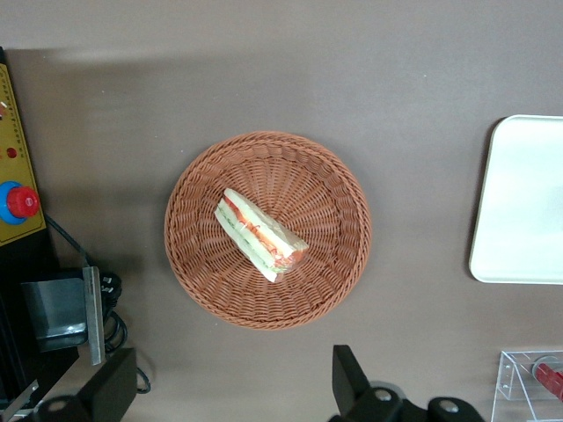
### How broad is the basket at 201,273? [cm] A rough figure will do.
~29 cm.

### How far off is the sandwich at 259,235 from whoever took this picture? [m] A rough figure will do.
~0.44 m.

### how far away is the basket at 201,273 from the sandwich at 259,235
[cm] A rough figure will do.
~14 cm.

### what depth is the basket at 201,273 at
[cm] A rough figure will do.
~52 cm.

